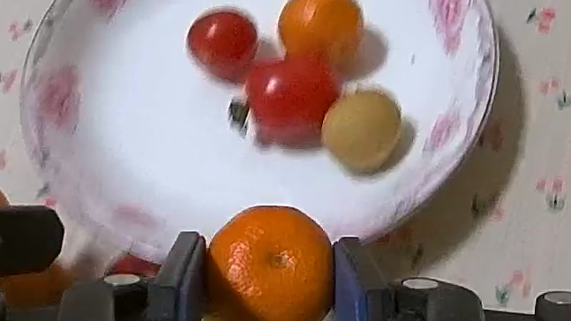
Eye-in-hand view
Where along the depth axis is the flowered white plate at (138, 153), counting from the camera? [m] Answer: around 0.258 m
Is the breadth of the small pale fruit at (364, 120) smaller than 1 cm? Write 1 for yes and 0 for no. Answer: 0
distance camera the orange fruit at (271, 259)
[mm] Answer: around 139 mm
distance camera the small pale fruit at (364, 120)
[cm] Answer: around 22.6 cm
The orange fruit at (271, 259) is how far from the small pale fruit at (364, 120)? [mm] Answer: around 97 mm
